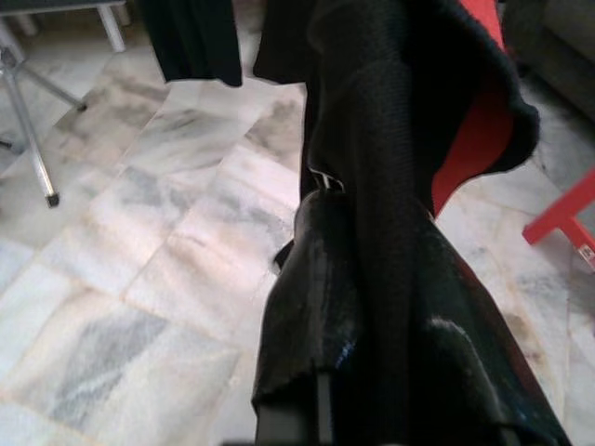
Work out how much farther point <80, 174> lies from the camera than point <260, 282> does. Answer: approx. 23.0 centimeters
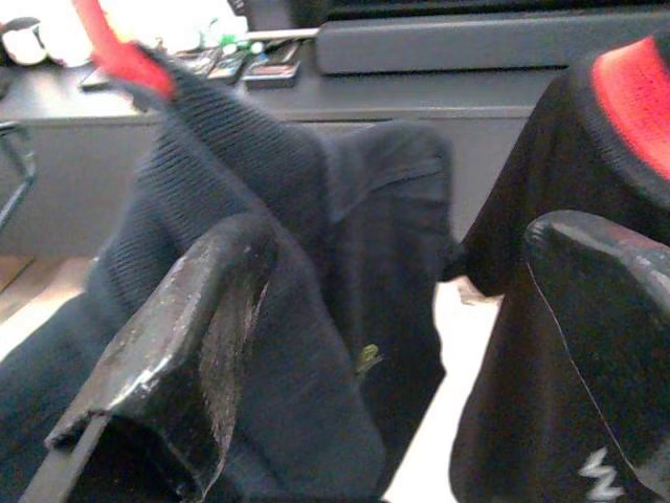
Work out how much farther point <330, 218> lies from the camera than point <166, 68> does. Answer: approx. 5.6 centimeters
